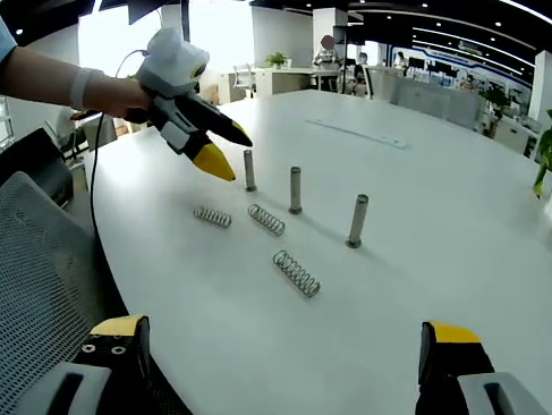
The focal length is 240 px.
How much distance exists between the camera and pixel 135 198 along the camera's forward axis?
0.339 m

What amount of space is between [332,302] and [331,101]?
924mm

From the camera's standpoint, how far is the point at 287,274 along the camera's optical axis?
215 millimetres

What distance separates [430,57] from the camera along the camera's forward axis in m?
3.903

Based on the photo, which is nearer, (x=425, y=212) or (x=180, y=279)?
(x=180, y=279)

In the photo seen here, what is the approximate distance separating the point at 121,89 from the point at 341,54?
3.984 meters

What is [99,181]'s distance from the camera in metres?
0.403

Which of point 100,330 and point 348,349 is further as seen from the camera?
point 348,349

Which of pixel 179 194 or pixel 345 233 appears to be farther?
pixel 179 194

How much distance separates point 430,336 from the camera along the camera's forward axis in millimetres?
80

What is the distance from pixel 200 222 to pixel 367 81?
6.860 feet

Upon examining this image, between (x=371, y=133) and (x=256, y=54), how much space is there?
4621 mm

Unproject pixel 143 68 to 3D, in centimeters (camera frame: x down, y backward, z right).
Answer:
(-16.0, -21.1, -15.3)

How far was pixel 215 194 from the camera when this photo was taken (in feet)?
1.119

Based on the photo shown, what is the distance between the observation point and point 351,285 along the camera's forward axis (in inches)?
8.05

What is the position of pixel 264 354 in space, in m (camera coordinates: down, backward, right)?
(0.109, -0.155, -0.009)

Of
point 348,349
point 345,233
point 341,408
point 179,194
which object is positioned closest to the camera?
point 341,408

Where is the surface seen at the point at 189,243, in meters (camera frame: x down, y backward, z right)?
(0.040, -0.257, -0.097)

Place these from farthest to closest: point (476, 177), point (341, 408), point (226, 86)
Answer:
point (226, 86) → point (476, 177) → point (341, 408)

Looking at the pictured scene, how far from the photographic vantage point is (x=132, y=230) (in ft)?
0.901

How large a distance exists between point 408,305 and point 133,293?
0.261 metres

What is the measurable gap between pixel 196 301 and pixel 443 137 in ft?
2.505

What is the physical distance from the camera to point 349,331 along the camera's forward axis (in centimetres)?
16.6
